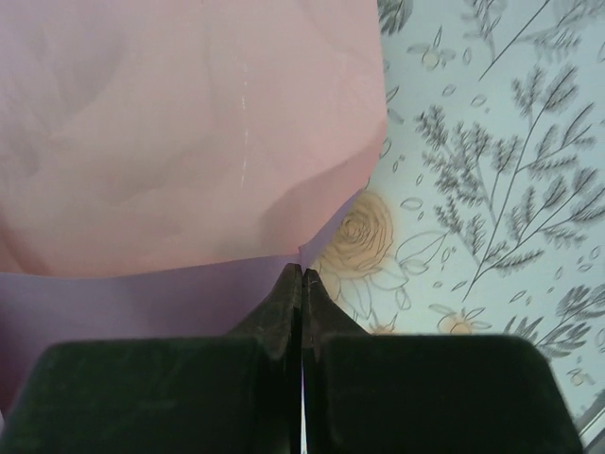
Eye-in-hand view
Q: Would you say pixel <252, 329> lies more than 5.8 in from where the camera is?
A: nope
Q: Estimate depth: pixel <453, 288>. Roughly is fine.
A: 7 in
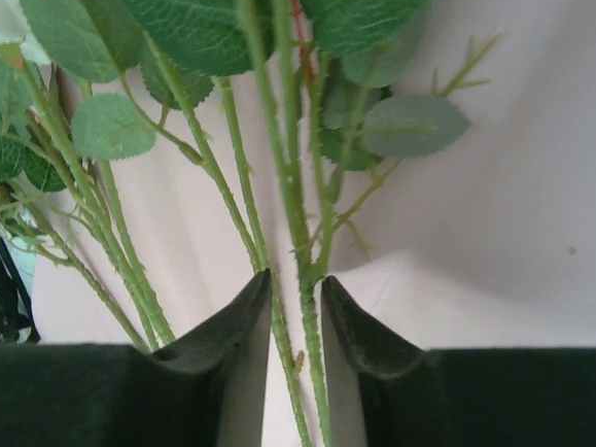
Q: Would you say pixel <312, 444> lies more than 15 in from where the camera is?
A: nope
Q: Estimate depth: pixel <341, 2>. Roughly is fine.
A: 4 in
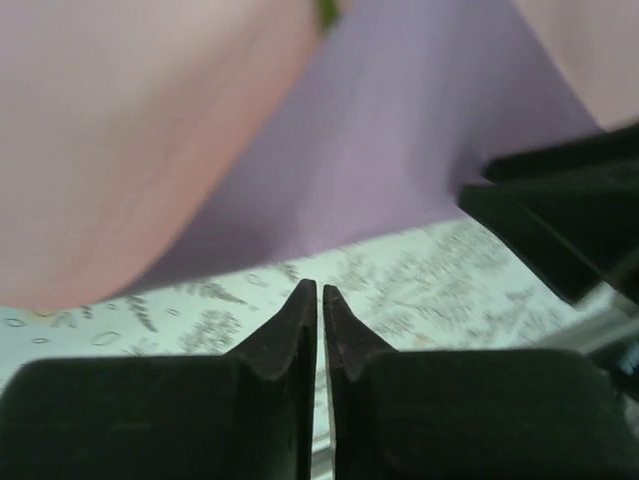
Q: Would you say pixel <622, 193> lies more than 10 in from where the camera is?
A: nope
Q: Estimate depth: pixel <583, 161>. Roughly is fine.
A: 8 in
